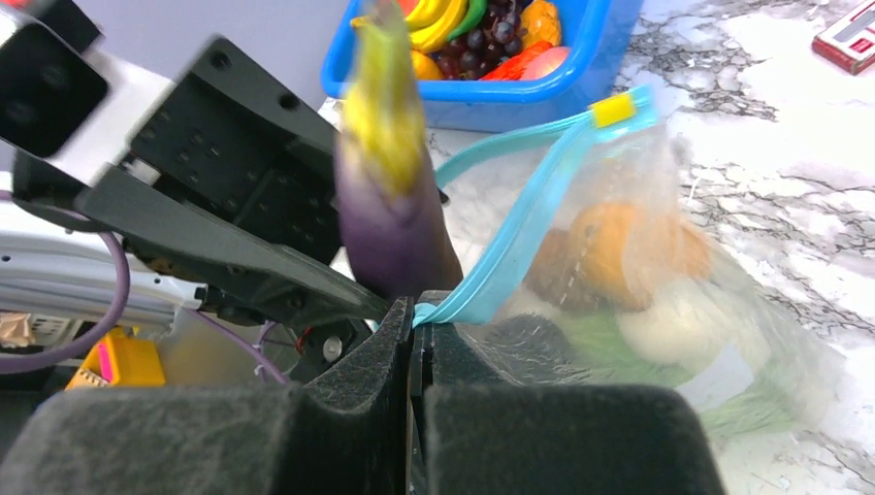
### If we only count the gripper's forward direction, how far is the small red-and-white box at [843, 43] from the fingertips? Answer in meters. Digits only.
0.232

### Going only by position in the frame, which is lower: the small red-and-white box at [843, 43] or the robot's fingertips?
the robot's fingertips

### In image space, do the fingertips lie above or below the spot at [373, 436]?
above

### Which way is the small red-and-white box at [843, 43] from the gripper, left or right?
right

